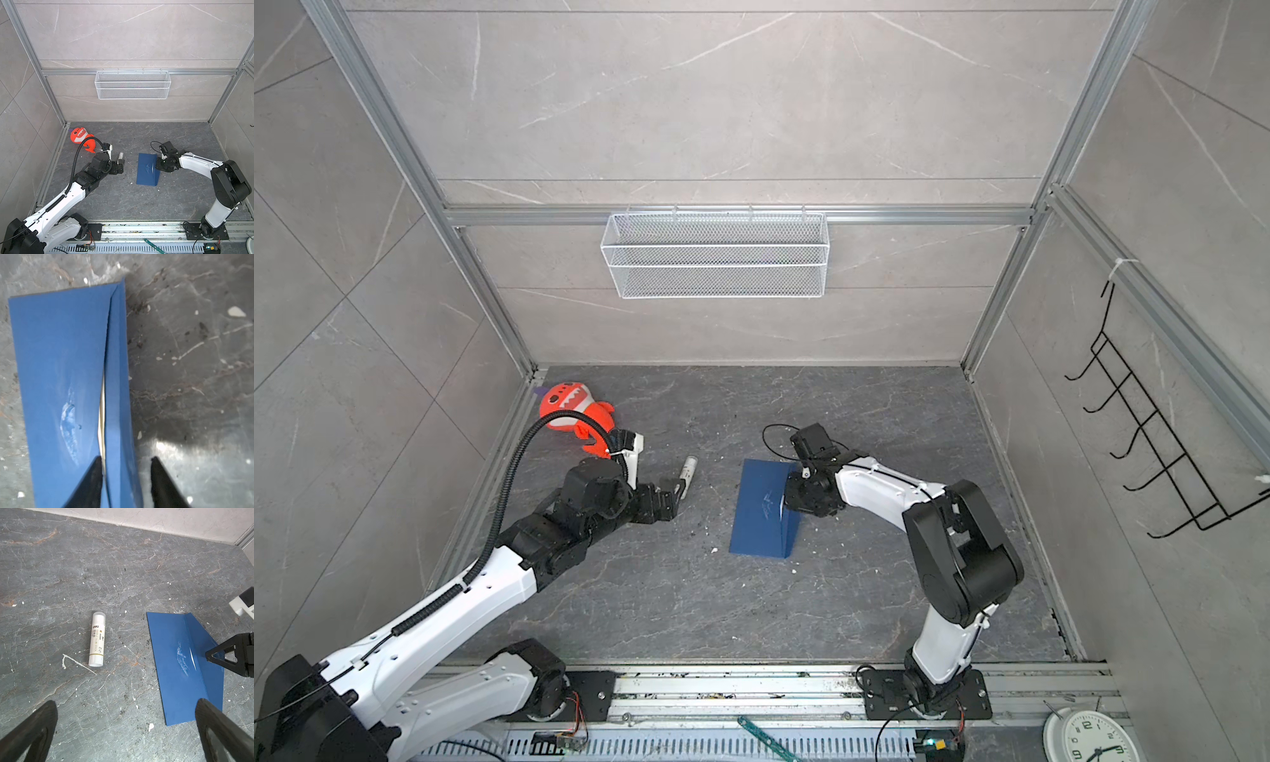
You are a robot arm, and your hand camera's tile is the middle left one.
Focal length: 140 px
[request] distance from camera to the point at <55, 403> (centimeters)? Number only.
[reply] 13.5
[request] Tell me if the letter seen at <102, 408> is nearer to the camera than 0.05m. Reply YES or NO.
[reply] NO.
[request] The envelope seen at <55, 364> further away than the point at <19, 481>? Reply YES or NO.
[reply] NO.
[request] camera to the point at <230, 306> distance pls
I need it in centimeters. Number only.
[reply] 8.5
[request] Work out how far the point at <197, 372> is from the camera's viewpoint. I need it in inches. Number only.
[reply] 3.8
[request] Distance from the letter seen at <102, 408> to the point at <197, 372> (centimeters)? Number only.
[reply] 7.7
